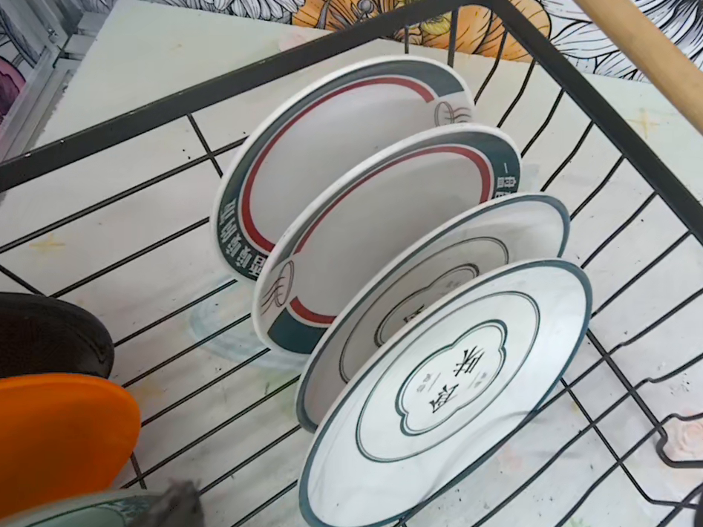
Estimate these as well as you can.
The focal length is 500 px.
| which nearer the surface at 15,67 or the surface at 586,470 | The surface at 586,470. |
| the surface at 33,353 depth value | 12.1 inches. |
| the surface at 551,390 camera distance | 12.7 inches. |
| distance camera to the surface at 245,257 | 12.3 inches. |
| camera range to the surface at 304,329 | 12.7 inches. |
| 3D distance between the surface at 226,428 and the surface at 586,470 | 9.5 inches. |
